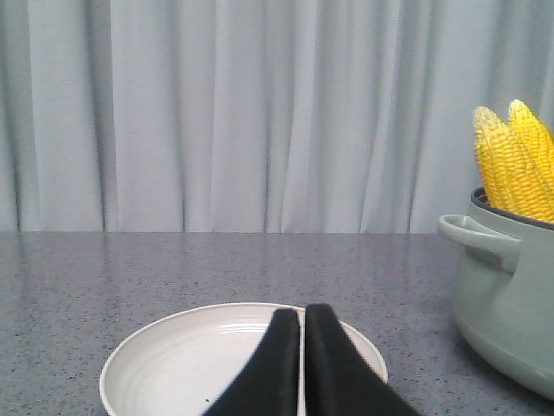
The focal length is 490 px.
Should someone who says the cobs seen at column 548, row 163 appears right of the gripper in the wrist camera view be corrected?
no
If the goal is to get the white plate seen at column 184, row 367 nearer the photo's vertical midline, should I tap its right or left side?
left
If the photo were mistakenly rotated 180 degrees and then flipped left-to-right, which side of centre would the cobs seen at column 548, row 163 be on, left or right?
right
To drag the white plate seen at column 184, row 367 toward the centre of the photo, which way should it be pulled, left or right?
right
